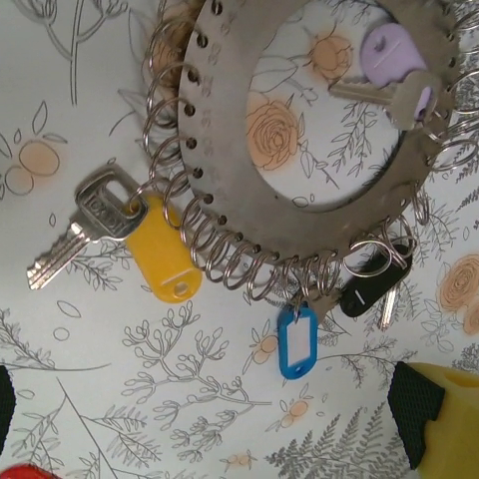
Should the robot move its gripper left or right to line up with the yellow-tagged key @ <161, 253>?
left

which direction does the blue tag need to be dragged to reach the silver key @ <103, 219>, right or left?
left

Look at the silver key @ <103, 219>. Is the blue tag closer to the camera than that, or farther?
farther

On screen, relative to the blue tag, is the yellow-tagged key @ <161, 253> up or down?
up

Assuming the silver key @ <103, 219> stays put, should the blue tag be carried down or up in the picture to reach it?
up

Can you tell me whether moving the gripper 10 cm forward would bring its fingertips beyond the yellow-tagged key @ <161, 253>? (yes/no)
Yes

